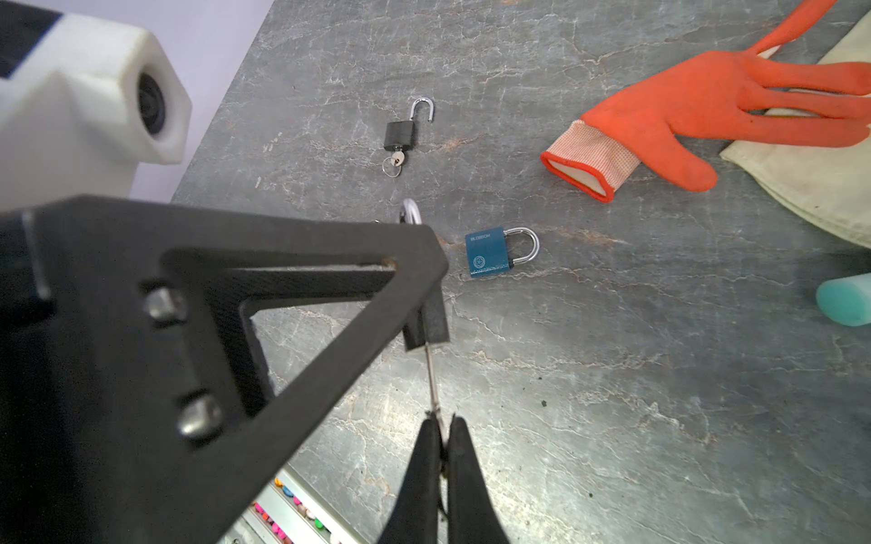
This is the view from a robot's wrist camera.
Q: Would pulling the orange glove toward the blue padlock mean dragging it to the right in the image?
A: No.
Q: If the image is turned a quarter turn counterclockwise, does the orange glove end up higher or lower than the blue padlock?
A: Higher.
